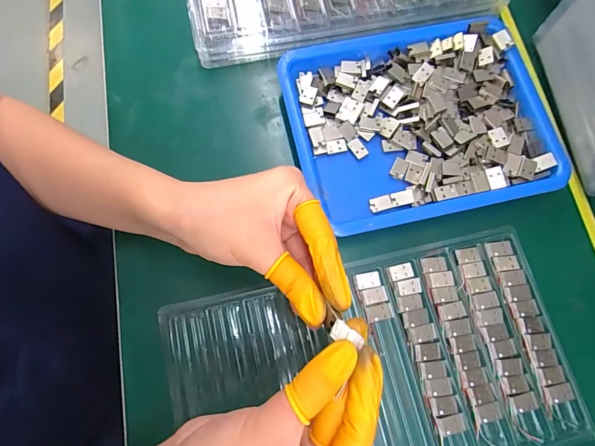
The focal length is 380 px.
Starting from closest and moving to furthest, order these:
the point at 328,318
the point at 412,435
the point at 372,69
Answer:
the point at 328,318 < the point at 412,435 < the point at 372,69

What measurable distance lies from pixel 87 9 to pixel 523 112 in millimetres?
2104

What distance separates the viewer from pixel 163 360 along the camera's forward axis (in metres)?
0.28

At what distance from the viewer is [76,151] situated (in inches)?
10.27

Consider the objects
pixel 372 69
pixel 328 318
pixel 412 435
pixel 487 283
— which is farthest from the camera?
pixel 372 69

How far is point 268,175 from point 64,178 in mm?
144

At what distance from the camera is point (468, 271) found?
301 millimetres

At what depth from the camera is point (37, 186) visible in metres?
0.26

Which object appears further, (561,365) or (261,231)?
(561,365)

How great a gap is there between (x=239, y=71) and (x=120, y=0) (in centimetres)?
14.7

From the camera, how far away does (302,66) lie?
0.34 m

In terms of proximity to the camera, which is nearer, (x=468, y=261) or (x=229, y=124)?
(x=468, y=261)

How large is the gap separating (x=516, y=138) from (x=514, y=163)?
0.03 m

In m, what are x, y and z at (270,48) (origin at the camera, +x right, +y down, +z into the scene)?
(-0.025, -0.163, 0.352)

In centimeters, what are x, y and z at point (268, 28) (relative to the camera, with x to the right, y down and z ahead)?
(-2.7, -17.9, 34.6)

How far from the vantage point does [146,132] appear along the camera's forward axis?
0.33 meters

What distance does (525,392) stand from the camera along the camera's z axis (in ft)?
0.91

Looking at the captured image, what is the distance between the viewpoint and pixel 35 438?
9.86 inches

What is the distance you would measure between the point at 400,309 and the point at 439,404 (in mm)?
71

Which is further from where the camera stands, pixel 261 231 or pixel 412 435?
pixel 412 435

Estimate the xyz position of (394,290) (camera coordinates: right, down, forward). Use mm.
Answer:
(76, 53, 296)

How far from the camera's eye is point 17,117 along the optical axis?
0.924 ft

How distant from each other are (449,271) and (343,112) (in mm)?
161
